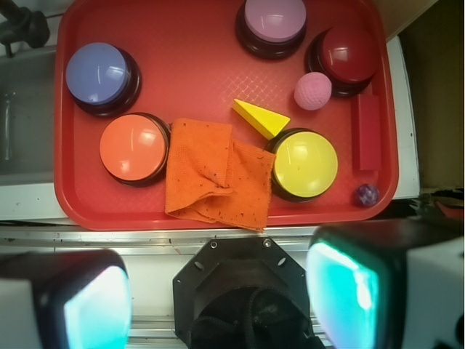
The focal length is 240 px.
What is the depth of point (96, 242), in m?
0.259
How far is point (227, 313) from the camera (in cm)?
18.1
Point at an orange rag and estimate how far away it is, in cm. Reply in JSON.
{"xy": [219, 175], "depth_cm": 24.4}
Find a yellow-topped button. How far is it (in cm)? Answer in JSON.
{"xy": [306, 164], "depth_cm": 24.5}
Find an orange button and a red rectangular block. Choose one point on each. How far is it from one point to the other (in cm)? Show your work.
Orange button: at (133, 147), depth ≈ 23.9 cm
Red rectangular block: at (370, 131), depth ≈ 26.7 cm
Difference in the image plane ≈ 26.0 cm
Depth difference = 26.7 − 23.9 = 2.8 cm
Distance = √(difference in the image plane² + depth difference²) = √(26.0² + 2.8²) = 26.2 cm
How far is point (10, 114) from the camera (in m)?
0.266
